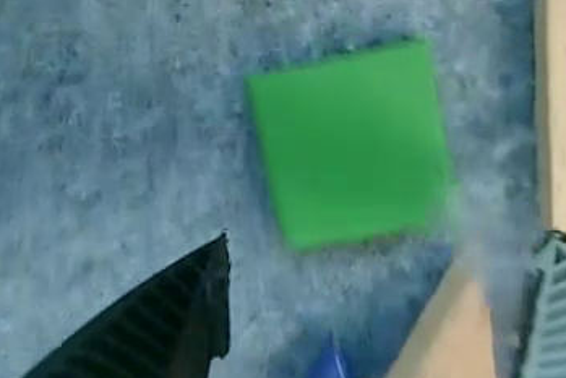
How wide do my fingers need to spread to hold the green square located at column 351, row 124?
about 3.5 cm
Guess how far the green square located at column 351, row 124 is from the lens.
about 13.9 cm
